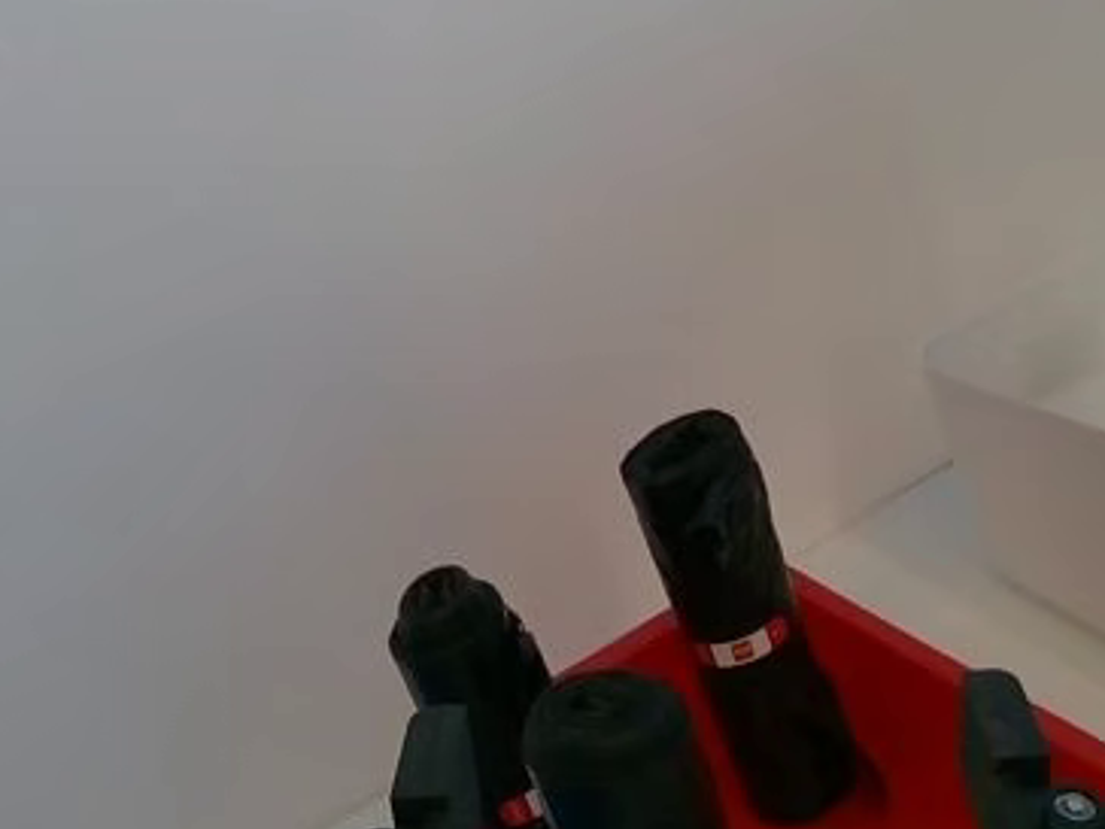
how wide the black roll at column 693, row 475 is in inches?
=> 1.5 in
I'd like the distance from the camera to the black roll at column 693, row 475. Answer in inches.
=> 15.5 in
